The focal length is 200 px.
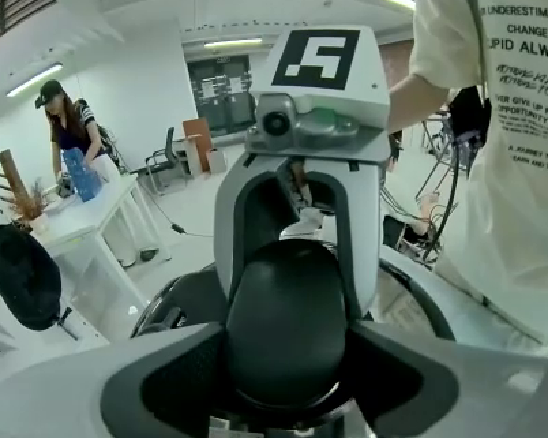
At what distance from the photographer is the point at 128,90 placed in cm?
288.3

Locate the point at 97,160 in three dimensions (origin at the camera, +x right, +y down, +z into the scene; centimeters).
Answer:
(-116.7, -38.9, 110.9)

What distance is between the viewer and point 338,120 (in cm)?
11.9

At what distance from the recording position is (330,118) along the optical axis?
0.119 m

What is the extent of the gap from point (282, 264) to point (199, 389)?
0.262 ft

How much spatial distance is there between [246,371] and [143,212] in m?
1.679

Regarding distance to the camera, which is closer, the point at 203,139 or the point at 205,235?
the point at 205,235

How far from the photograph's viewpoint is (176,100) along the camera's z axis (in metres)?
3.373

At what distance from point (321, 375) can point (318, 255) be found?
65mm

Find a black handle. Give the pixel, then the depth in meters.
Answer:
(284, 318), 0.097 meters

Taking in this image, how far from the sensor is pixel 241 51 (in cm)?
412.2

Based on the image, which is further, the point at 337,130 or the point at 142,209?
the point at 142,209

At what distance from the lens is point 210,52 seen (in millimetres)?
3875

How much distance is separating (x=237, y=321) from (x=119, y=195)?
125.9cm

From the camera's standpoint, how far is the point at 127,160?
331.2 centimetres

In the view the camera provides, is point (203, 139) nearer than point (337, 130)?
No

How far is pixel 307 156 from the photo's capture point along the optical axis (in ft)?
0.429

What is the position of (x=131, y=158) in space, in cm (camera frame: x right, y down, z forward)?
(-263.6, -111.2, 334.3)
